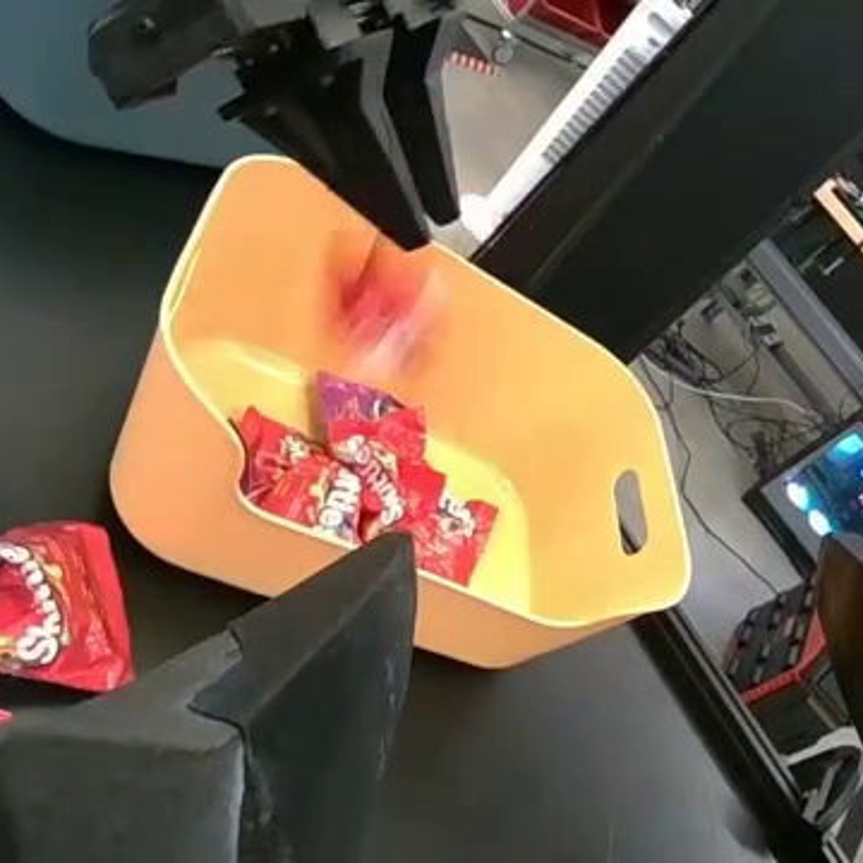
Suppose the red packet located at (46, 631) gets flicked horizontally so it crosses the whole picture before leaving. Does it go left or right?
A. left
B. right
B
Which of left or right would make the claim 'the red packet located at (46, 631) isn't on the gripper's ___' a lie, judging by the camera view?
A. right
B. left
B
